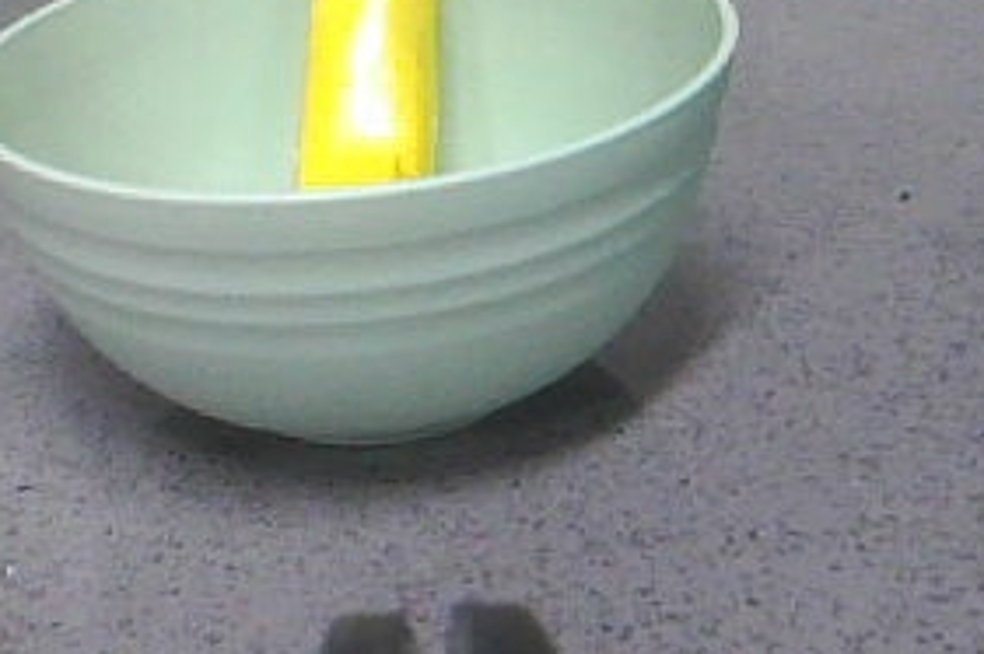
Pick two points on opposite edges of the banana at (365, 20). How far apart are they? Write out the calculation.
Real size ≈ 3.5 cm
Edge pixels: (313, 20), (435, 20)
Size in the image = 435 - 313 = 122 px
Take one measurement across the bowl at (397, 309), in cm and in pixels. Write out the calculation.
Real size ≈ 15.9 cm
Edge pixels: (6, 207), (702, 172)
Size in the image = √((702 - 6)² + (207 - 172)²) = 697 px
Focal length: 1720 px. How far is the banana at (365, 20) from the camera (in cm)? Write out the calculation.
Distance = focal length × real size / size in the image = 1720 × 3.5 / 122 = 49.3 cm
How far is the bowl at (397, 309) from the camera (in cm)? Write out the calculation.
Distance = focal length × real size / size in the image = 1720 × 15.9 / 697 = 39.2 cm
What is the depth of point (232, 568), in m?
0.407
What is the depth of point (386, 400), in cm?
39.3
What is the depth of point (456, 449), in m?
0.447
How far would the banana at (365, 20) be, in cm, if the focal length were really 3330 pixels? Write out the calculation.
Distance = focal length × real size / size in the image = 3330 × 3.5 / 122 = 95.5 cm
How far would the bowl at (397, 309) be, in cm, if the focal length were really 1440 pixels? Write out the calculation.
Distance = focal length × real size / size in the image = 1440 × 15.9 / 697 = 32.8 cm
